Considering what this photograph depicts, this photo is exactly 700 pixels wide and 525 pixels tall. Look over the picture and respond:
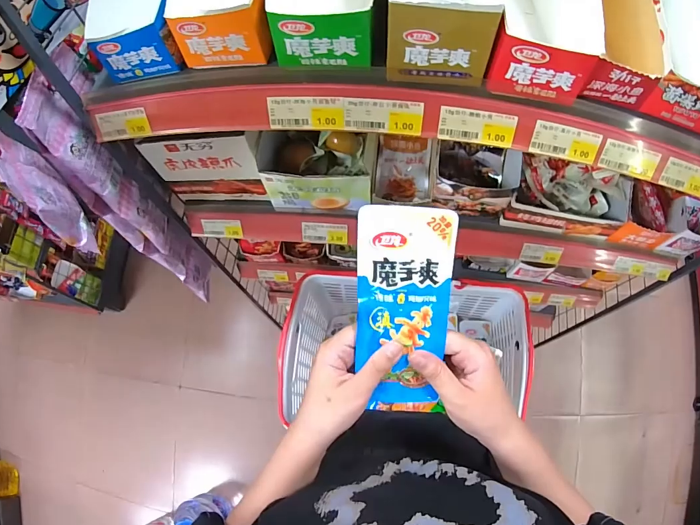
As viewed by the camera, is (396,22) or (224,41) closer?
(396,22)

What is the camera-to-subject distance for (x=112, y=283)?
146.0 cm

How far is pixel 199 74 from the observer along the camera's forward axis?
303 millimetres

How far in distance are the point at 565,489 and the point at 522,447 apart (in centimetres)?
7.7

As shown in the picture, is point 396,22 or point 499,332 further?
point 499,332

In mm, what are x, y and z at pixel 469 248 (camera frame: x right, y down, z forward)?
(217, -28, 727)

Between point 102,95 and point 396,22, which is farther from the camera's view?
point 102,95

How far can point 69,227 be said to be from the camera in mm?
319

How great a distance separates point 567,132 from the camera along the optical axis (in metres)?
0.28

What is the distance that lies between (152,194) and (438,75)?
0.39 meters

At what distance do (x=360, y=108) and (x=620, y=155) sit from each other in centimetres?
22.1

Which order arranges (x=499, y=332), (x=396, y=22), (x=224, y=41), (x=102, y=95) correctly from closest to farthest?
1. (x=396, y=22)
2. (x=224, y=41)
3. (x=102, y=95)
4. (x=499, y=332)

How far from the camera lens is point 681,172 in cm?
27.5

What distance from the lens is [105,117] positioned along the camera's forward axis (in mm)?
316

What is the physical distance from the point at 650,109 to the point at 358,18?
25.4 centimetres

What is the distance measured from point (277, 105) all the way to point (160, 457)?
148.1cm

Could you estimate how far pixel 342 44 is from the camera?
25.8cm

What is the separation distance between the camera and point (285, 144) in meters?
0.50

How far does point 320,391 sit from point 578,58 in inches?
12.23

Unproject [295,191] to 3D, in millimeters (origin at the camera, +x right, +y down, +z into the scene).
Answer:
(-63, -84, 471)

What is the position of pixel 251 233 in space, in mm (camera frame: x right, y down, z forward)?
(-170, -51, 693)

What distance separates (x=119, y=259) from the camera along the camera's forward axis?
149.0 cm

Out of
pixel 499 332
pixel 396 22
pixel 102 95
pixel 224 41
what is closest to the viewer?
pixel 396 22
